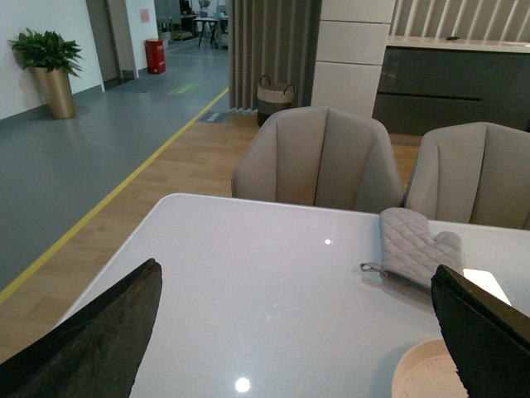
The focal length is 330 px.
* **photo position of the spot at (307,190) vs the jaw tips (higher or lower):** Higher.
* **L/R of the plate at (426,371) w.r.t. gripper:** Right.
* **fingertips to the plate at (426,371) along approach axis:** 18.3 centimetres.
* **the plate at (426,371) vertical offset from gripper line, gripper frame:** 33.4 centimetres down.
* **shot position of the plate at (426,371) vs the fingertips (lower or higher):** Lower.
